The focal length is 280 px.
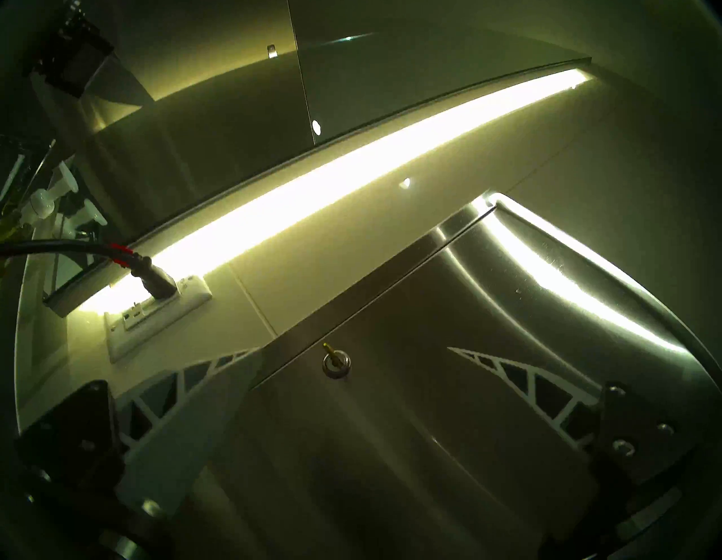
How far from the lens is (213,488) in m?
0.17

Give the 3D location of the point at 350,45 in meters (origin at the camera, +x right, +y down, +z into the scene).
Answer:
(-0.022, -0.836, 0.879)

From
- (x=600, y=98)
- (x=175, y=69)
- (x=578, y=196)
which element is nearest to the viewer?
(x=578, y=196)

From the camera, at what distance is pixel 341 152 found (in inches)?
14.20

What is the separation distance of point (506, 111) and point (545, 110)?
0.11 meters

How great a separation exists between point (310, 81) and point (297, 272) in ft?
2.93

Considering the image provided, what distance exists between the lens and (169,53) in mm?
636

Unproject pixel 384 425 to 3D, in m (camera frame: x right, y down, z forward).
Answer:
(0.020, 0.105, 0.188)

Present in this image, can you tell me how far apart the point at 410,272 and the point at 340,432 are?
15.3 centimetres

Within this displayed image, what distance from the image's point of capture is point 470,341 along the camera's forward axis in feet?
0.73

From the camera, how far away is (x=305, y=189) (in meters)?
0.36

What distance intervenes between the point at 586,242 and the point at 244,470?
40.0cm

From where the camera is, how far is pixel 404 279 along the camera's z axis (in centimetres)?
26.0

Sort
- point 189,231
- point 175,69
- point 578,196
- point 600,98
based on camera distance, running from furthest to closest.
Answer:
1. point 175,69
2. point 600,98
3. point 578,196
4. point 189,231

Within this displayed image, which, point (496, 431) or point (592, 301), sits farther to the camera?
point (592, 301)

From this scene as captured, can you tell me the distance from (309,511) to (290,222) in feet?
0.94

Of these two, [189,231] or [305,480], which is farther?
[189,231]

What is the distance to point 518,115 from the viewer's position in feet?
1.61

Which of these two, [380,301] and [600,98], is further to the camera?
[600,98]

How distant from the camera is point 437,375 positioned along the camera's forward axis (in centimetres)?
20.7

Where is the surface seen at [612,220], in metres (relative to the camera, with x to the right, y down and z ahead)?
(0.346, -0.077, 0.314)

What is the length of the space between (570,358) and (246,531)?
0.28 metres

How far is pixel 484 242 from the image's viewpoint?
281 mm
